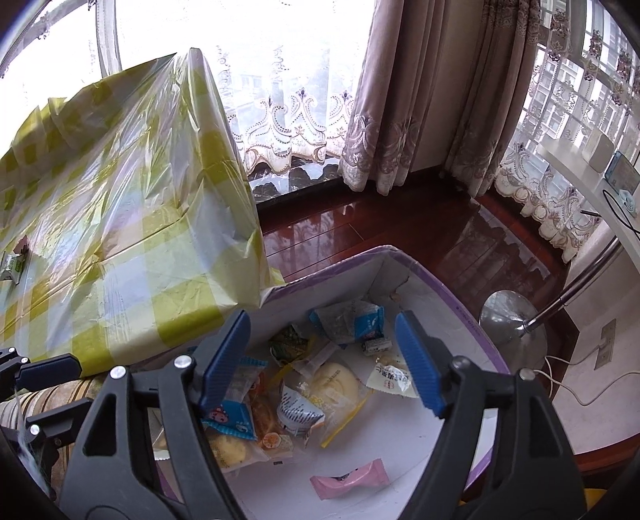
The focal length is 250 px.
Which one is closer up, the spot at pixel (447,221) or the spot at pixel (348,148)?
the spot at pixel (348,148)
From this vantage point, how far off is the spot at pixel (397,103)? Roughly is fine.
769 mm
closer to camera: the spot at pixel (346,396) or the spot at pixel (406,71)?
the spot at pixel (346,396)
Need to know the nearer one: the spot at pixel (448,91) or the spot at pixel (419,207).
the spot at pixel (448,91)
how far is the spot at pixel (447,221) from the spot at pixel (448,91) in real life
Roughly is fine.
727 mm
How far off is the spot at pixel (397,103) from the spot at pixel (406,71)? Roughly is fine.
136 mm
